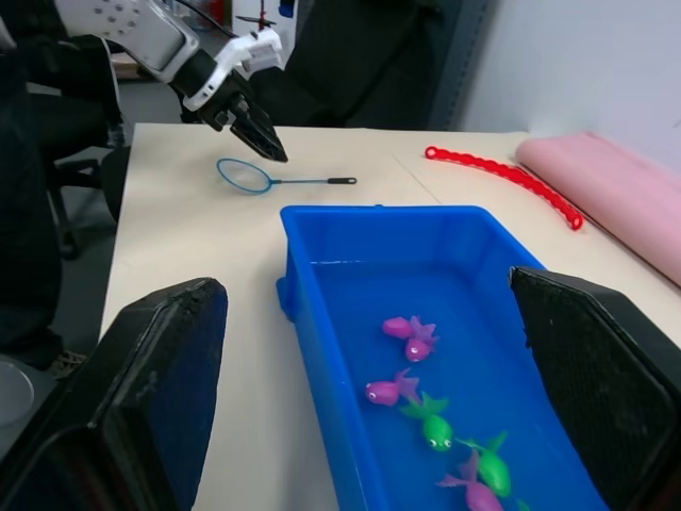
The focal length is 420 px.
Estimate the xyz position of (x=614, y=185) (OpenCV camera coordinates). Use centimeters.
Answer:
(40.2, -9.8, 60.7)

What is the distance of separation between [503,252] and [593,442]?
321 millimetres

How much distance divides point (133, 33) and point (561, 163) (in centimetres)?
63.4

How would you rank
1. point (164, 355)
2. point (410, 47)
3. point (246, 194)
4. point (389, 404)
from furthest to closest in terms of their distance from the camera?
point (410, 47) > point (246, 194) > point (389, 404) > point (164, 355)

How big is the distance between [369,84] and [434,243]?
27.15 inches

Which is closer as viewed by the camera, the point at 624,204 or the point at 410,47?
the point at 624,204

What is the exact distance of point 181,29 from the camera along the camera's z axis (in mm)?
387

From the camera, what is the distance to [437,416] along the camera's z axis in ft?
0.878

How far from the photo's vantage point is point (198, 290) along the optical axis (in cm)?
8.3

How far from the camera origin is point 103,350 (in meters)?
0.061

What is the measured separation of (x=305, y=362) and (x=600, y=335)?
10.02 inches

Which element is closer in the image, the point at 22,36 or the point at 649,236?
the point at 22,36

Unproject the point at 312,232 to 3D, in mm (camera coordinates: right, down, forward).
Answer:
(-22, -15, 326)

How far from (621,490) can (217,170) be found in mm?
534

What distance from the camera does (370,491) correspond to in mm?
174

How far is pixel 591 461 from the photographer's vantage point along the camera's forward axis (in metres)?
0.070

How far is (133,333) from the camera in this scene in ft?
0.211

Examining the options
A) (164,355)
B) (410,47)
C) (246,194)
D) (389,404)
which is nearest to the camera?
(164,355)

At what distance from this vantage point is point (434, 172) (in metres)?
0.664

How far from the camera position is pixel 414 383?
0.953ft

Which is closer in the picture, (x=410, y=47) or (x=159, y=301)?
(x=159, y=301)

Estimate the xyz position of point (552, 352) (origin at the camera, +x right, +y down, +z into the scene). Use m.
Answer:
(0.042, 0.020, 0.081)

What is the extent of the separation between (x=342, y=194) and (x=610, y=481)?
0.479 metres
